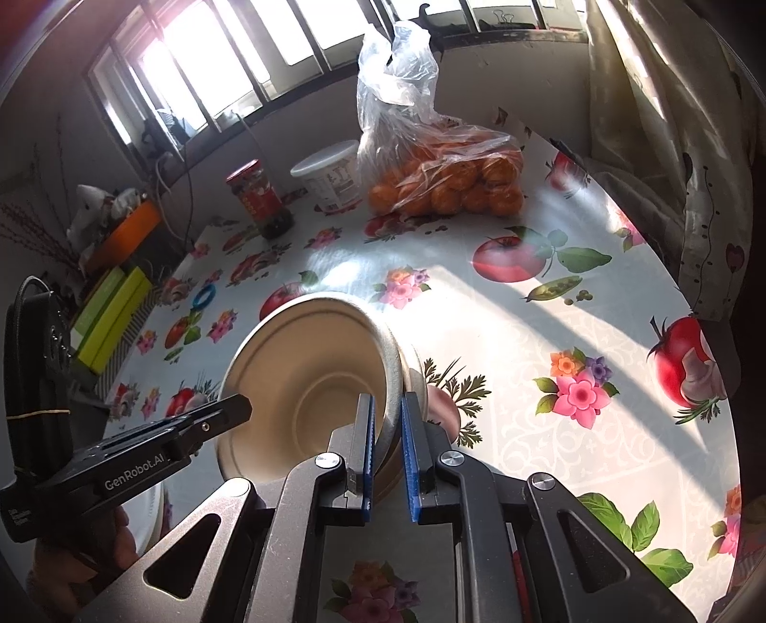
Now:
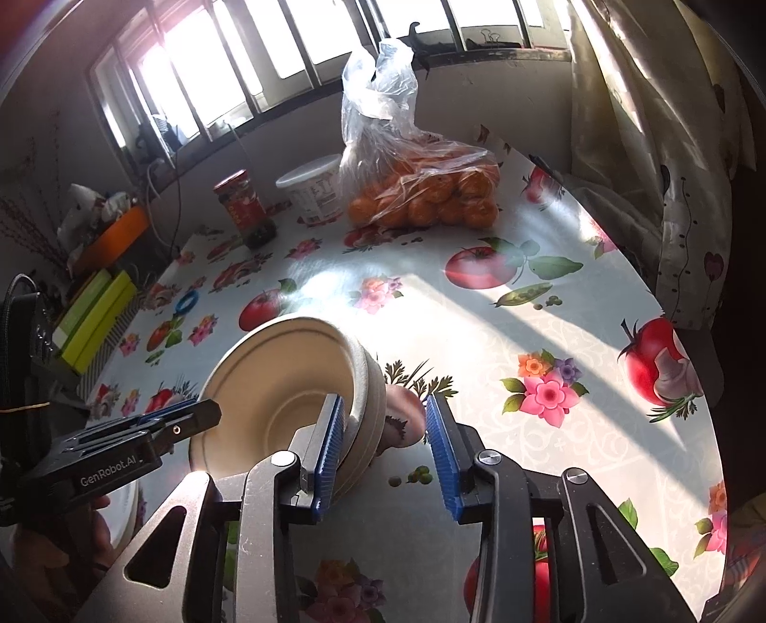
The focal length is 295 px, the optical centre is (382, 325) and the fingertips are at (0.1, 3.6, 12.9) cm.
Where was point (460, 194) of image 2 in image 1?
[484, 181]
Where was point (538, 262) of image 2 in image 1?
[566, 254]
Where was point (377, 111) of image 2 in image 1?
[398, 97]
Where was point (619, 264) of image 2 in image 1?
[648, 258]
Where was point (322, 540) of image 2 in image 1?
[357, 542]
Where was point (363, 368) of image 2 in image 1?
[395, 363]
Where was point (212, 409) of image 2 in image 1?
[242, 404]
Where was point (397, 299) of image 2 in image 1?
[424, 292]
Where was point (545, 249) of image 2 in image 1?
[573, 239]
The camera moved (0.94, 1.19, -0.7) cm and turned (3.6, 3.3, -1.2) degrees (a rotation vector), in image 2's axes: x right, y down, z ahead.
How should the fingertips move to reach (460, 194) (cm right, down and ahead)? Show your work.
Same point in image 1: (484, 181)
Lens distortion: too large to triangulate
Depth ~ 29.7 cm
Right of the camera ~ 8.6 cm
Down from the camera ~ -14.6 cm
Offset = (right, down, depth) - fingertips = (8.6, -14.6, 29.7) - (0.1, 3.6, 12.9) = (8.5, -18.2, 16.8) cm
If I closed now, would that point be between the fingertips? no
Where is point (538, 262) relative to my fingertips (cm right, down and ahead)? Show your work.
Same point in image 1: (566, 254)
Lens distortion: too large to triangulate
Depth ~ 24.4 cm
Right of the camera ~ 14.6 cm
Down from the camera ~ -5.9 cm
Offset = (right, down, depth) - fingertips = (14.6, -5.9, 24.4) - (0.1, 3.6, 12.9) = (14.5, -9.5, 11.5) cm
If I closed now, would that point be between the fingertips? no
